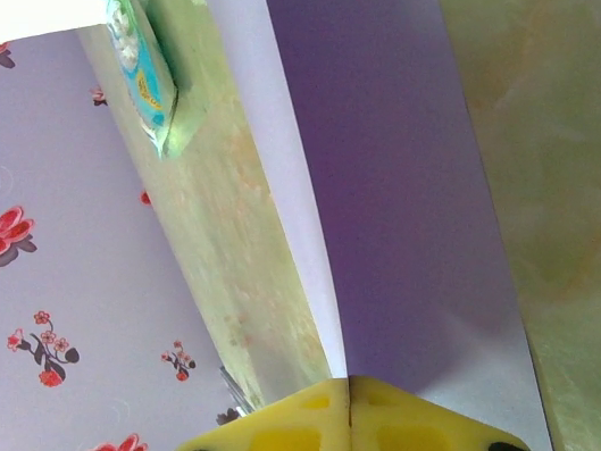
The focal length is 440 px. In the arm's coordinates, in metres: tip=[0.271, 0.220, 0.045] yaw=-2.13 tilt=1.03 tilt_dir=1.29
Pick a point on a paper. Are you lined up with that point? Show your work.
Paper: at (372, 156)
Going straight down, the gripper lands at: (415, 357)
Error right in the image ≈ -0.024 m
Error up in the image ≈ 0.040 m
Image right, in the arm's axes = (cos(yaw), sin(yaw)) = (cos(-2.13), sin(-2.13)) = (-0.531, -0.848)
Image up, in the arm's axes = (-sin(yaw), cos(yaw)) = (0.848, -0.531)
Move = error right · image right + error up · image up = -0.024 · (-0.531, -0.848) + 0.040 · (0.848, -0.531) = (0.047, -0.001) m
Target = tip + move = (0.271, 0.220) + (0.047, -0.001) = (0.318, 0.219) m
Length of the move = √(0.047² + (-0.001)²) = 0.047 m
Lined up (within 0.02 m)? 0.047 ≥ 0.02, so no
